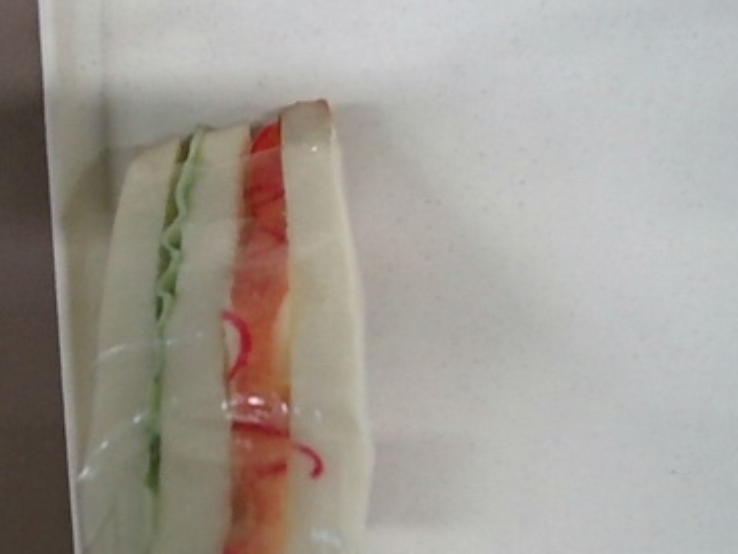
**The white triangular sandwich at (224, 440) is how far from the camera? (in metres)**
0.123 m

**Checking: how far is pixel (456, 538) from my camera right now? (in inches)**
8.8 in

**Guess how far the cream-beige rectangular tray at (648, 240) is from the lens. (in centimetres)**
20.2 cm

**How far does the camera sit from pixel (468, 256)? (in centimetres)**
20.1 cm

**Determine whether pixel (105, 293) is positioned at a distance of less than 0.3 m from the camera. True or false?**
true

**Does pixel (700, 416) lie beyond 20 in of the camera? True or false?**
false

